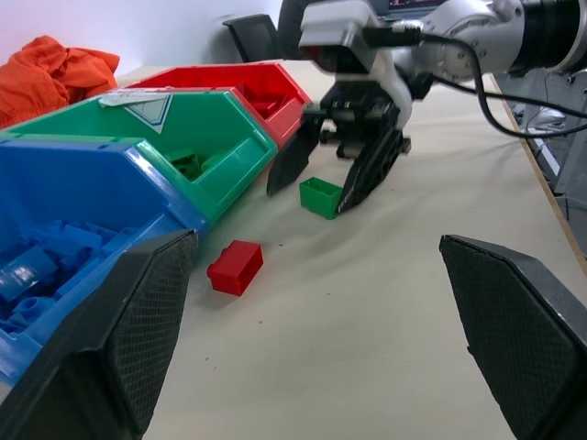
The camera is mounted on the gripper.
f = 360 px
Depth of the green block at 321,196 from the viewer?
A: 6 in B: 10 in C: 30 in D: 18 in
B
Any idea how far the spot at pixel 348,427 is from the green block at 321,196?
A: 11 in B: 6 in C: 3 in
B
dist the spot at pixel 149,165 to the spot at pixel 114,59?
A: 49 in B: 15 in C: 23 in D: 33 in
C
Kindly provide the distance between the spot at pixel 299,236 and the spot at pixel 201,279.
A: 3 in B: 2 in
A
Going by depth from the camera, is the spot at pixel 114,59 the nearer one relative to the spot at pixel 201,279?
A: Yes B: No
B
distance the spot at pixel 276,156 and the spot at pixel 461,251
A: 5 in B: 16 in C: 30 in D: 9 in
D
